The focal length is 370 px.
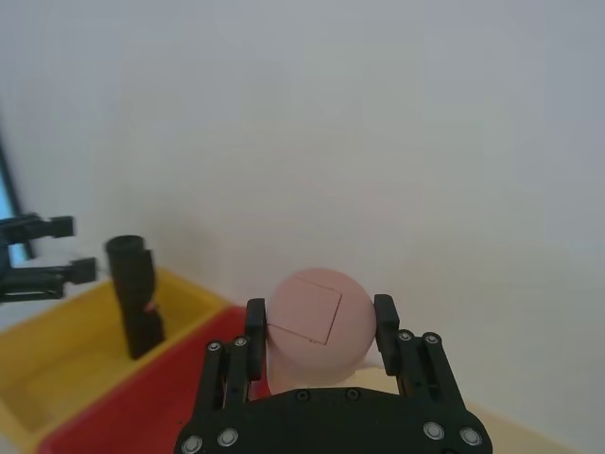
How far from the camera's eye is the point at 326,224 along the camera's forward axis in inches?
14.81

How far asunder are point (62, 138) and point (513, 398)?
0.708m

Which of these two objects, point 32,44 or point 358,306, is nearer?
point 358,306

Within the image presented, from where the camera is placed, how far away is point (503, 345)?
31.8 cm

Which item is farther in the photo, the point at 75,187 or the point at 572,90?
the point at 75,187

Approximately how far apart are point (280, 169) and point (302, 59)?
10.8 centimetres

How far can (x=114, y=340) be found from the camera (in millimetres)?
513

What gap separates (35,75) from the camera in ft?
1.920

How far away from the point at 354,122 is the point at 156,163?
0.290 m

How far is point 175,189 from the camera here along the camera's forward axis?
19.20 inches

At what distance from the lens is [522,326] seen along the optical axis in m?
0.304

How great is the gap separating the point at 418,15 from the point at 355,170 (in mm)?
130

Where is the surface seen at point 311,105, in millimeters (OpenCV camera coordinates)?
(8, -111, 342)

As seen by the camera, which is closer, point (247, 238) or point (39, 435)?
point (39, 435)

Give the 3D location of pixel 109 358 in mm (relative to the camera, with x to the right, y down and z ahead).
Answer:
(-253, 173, 483)

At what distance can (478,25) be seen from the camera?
0.253 metres

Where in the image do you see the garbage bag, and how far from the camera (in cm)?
[135,294], 43.6 cm

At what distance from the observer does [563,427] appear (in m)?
0.313
